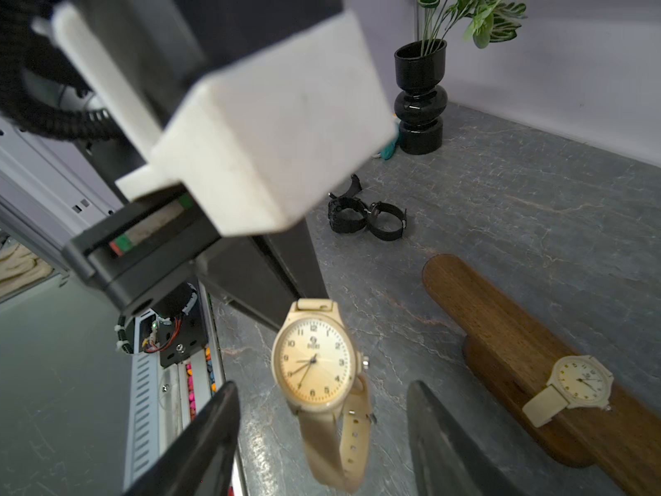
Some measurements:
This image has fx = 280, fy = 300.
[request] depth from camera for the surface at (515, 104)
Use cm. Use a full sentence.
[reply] The distance from the camera to the surface at (515, 104) is 60 cm.
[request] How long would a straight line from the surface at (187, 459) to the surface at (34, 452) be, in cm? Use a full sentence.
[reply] The distance from the surface at (187, 459) to the surface at (34, 452) is 51 cm.
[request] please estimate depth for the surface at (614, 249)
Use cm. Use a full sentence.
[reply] The camera sees the surface at (614, 249) at a depth of 37 cm.
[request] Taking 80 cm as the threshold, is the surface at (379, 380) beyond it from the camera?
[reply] no
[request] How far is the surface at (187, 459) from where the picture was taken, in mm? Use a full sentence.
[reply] The surface at (187, 459) appears at a camera distance of 64 mm.
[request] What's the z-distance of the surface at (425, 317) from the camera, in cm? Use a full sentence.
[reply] In camera coordinates, the surface at (425, 317) has a depth of 36 cm.
